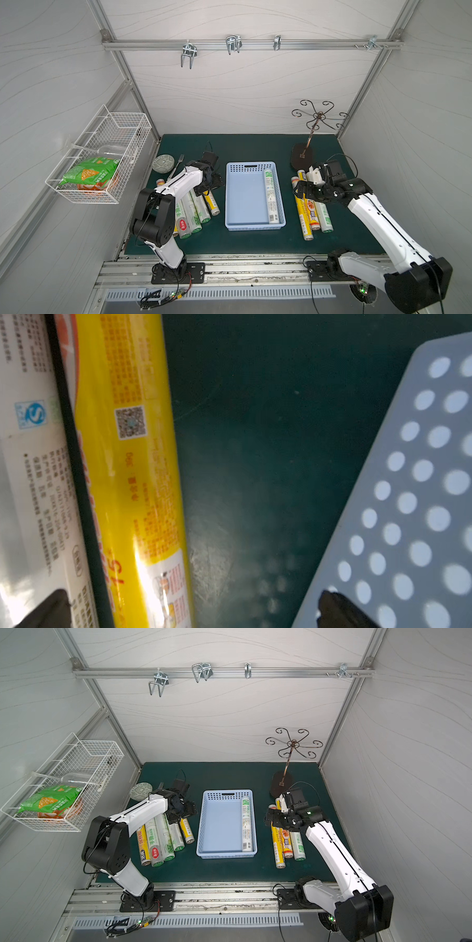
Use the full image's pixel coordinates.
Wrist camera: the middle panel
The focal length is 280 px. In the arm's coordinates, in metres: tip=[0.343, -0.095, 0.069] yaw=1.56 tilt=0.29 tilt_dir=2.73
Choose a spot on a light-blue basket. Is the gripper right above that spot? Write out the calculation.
Light-blue basket: at (448, 512)
Spot straight below the gripper: (191, 557)
Error right in the image ≈ 0.099 m
Error up in the image ≈ 0.026 m
Image right, in the arm's axes = (cos(yaw), sin(yaw)) = (cos(1.56), sin(1.56)) = (0.011, 1.000)
Image up, in the arm's axes = (-sin(yaw), cos(yaw)) = (-1.000, 0.011)
Move = error right * image right + error up * image up = 0.099 * (0.011, 1.000) + 0.026 * (-1.000, 0.011) = (-0.025, 0.099) m
Target = tip + move = (0.343, -0.095) + (-0.025, 0.099) = (0.318, 0.004) m
Length of the move = sqrt((-0.025)^2 + 0.099^2) = 0.102 m
Lined up (within 0.02 m)? 0.102 >= 0.02, so no
